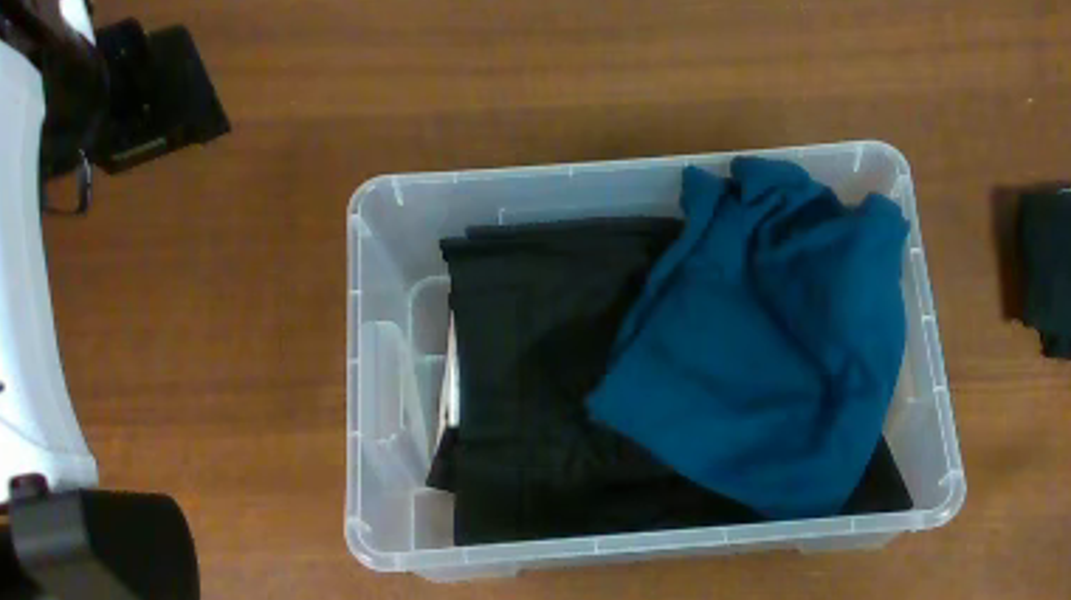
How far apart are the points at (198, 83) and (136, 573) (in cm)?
30.7
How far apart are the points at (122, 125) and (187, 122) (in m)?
0.035
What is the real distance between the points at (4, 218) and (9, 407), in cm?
7.4
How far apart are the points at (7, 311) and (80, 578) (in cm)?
10.3
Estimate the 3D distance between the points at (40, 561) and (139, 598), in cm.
4.7
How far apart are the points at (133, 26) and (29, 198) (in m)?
0.197
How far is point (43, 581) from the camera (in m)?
0.471
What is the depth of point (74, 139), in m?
0.641
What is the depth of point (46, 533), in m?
0.460
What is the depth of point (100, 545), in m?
0.469
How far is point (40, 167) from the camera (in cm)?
66.1
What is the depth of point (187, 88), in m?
0.697
